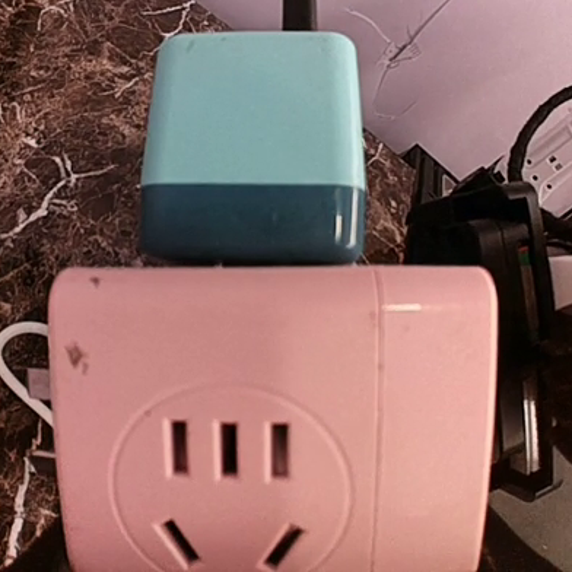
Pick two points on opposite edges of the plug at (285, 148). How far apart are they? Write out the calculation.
Real size ≈ 4.0 cm
Endpoints: (145, 148), (364, 148)
Apparent size = 364 − 145 = 219 px
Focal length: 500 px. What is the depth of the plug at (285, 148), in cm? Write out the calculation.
Distance = focal length × real size / apparent size = 500 × 4.0 / 219 = 9.1 cm
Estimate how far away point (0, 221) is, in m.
0.327
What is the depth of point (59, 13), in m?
0.489
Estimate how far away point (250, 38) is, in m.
0.092
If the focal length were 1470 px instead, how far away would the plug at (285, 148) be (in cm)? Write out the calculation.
Distance = focal length × real size / apparent size = 1470 × 4.0 / 219 = 26.8 cm
